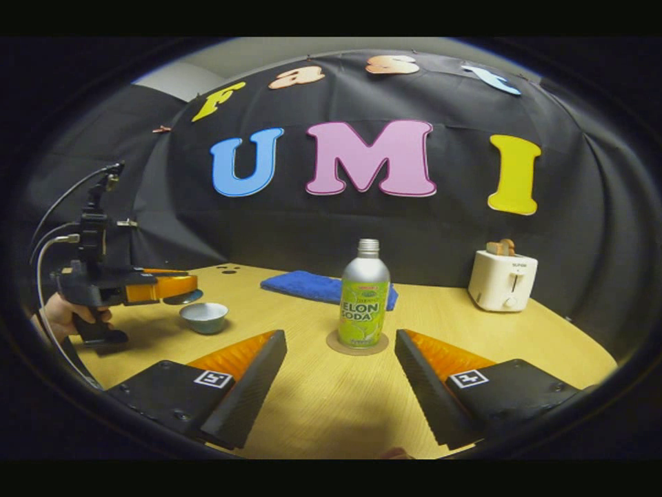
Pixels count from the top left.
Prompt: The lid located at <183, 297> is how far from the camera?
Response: Roughly 256 millimetres

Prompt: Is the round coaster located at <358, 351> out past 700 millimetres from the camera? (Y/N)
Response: N

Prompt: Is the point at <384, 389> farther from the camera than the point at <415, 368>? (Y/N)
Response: Y

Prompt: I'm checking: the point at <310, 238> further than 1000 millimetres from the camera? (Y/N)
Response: N

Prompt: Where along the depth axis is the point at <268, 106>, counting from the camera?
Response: Roughly 598 millimetres

